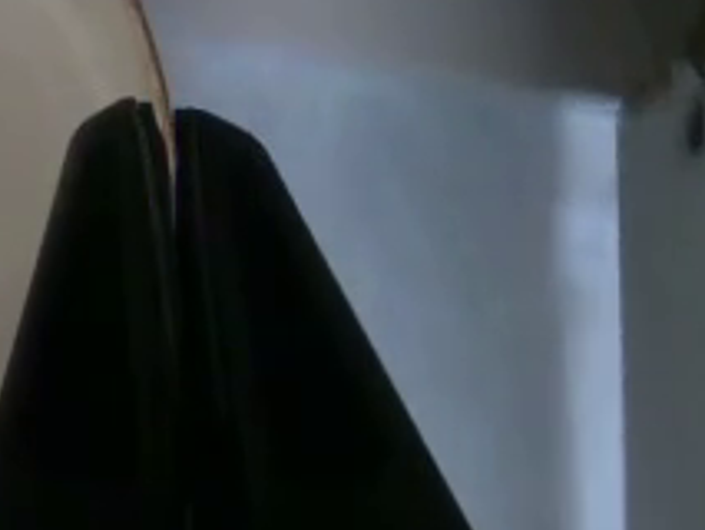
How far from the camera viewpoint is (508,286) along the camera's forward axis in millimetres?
742

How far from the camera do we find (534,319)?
741 millimetres

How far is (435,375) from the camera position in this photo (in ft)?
2.415

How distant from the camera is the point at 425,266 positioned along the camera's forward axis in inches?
29.15

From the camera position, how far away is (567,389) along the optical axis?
29.11 inches

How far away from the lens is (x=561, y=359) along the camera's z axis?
740 mm

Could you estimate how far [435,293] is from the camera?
740 mm

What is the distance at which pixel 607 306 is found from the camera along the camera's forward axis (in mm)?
743

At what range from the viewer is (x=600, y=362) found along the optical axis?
74.0 centimetres
